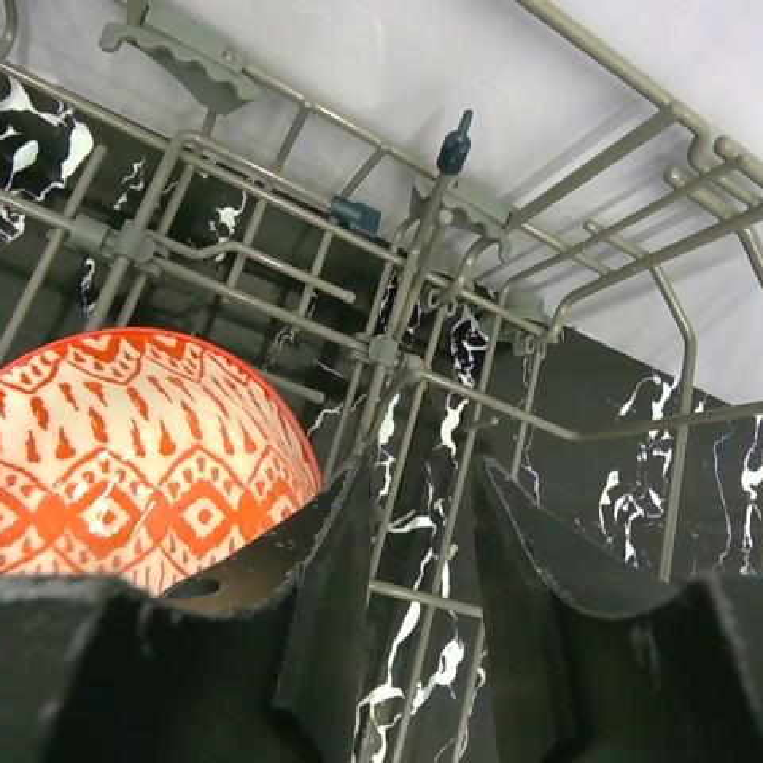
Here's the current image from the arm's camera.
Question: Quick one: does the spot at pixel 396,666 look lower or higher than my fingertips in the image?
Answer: lower

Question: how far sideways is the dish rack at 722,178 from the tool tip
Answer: right: 9.9 cm

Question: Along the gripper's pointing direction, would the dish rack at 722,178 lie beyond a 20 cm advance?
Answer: no

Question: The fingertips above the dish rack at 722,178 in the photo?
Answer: no

